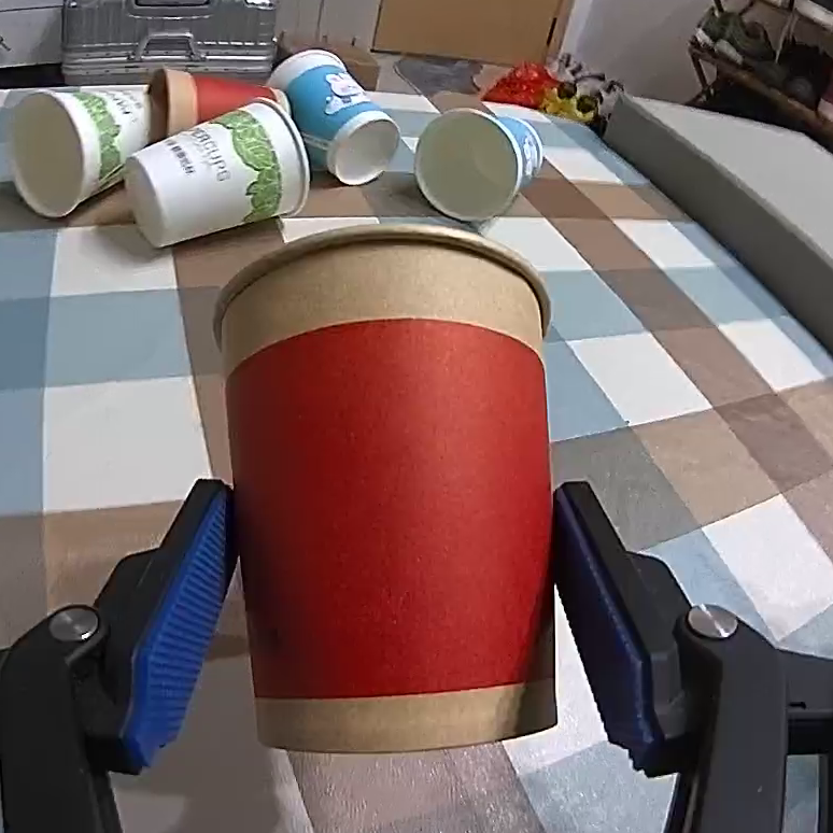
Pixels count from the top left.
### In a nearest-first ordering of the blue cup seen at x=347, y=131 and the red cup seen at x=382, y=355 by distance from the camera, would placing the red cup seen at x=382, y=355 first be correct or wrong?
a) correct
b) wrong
a) correct

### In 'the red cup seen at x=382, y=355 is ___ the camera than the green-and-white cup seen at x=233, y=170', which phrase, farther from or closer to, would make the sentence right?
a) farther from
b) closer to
b) closer to

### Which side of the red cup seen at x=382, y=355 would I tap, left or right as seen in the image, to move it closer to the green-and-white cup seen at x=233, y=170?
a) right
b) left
a) right

